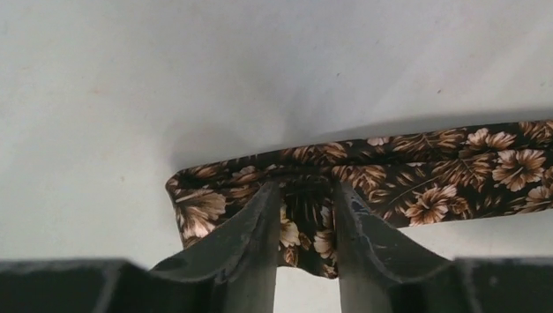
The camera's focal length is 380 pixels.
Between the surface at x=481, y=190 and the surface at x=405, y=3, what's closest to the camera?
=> The surface at x=405, y=3.
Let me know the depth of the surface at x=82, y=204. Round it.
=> 15 cm.
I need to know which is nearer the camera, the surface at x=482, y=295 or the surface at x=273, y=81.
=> The surface at x=482, y=295.
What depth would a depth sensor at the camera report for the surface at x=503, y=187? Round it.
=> 16 cm.
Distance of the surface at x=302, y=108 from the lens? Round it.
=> 15 cm.
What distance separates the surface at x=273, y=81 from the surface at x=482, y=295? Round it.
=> 12 cm.
